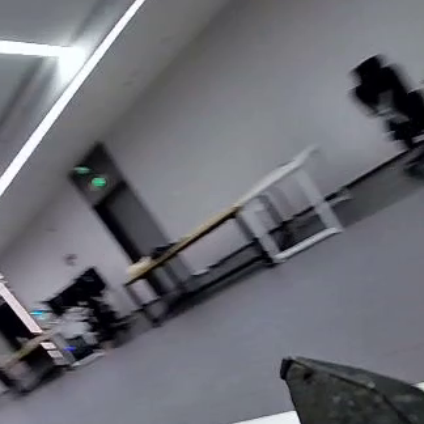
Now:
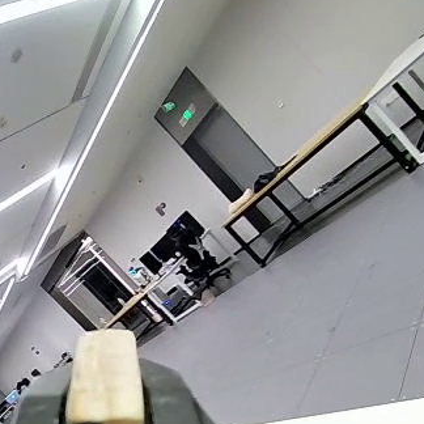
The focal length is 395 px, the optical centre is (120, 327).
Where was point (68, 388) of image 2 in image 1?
moved
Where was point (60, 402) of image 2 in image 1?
on the gripper
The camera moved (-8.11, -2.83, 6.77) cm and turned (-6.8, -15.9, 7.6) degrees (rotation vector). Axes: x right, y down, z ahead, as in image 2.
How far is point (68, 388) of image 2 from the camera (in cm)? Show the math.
Match in image 1: it moved, so can't triangulate
Depth ≈ 7.9 cm
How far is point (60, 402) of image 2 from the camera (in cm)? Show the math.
Match in image 1: it moves with the camera, so can't triangulate
Depth ≈ 7.6 cm
